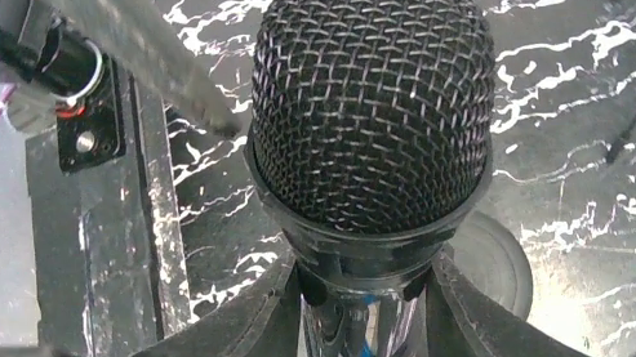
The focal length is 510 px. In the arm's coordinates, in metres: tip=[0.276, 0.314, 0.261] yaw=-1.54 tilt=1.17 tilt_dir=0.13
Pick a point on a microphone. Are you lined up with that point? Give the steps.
Microphone: pixel (368, 152)
Spot straight below the gripper: (365, 264)
Gap right in the picture ~ 0.017 m
Gap up in the picture ~ 0.007 m
Picture right, in the arm's axes = (cos(yaw), sin(yaw)) = (cos(-1.54), sin(-1.54)) = (0.031, -1.000)
Picture up, in the arm's axes = (-sin(yaw), cos(yaw)) = (1.000, 0.031)
Move = gap right * picture right + gap up * picture up = 0.017 * (0.031, -1.000) + 0.007 * (1.000, 0.031) = (0.008, -0.017) m
New position = tip + move = (0.276, 0.314) + (0.008, -0.017) = (0.284, 0.297) m
Length of the move = sqrt(0.008**2 + (-0.017)**2) = 0.019 m
Lined up (within 0.02 m)? 0.019 < 0.02, so yes
